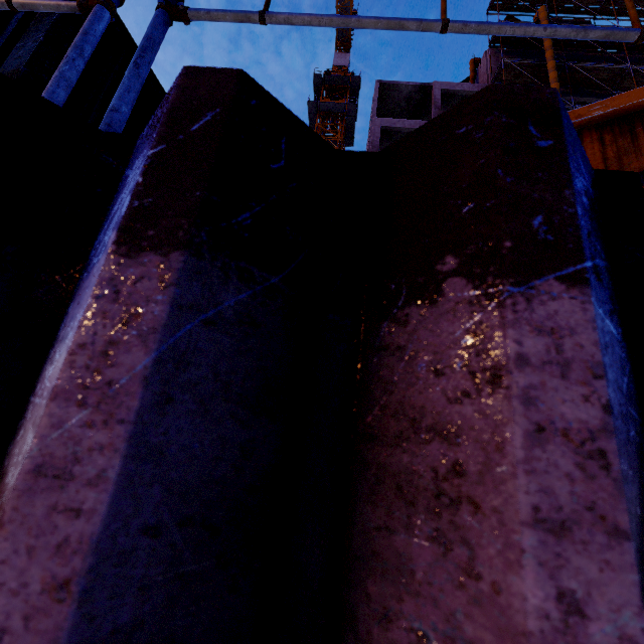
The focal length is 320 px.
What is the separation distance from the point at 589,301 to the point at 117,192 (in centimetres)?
78

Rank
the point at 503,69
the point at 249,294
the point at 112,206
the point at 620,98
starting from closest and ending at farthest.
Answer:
the point at 249,294 < the point at 112,206 < the point at 620,98 < the point at 503,69

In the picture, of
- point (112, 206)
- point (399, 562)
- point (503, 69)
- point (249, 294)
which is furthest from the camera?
point (503, 69)

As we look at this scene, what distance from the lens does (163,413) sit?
0.37 m

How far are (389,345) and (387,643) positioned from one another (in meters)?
0.34

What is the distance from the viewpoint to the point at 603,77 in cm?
2162

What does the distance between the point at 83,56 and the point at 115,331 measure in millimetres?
1239

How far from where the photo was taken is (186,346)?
1.30 ft

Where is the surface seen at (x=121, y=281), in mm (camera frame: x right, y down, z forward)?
(-252, -51, 404)

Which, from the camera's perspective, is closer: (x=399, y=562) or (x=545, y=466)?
(x=545, y=466)

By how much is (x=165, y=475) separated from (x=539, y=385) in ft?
1.38

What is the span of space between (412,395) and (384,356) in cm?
7

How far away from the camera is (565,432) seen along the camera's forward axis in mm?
331

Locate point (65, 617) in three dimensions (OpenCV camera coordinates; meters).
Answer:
(-0.23, 0.27, 0.29)

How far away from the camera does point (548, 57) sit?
2036cm

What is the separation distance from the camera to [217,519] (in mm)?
385

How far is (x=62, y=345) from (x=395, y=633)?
526mm

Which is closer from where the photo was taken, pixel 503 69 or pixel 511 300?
pixel 511 300

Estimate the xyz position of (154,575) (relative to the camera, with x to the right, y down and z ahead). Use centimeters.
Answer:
(-17, 26, 33)

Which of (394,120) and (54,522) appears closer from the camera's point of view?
(54,522)

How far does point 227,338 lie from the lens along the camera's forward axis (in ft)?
1.42

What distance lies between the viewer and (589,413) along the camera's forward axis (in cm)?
34

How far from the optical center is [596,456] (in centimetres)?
32
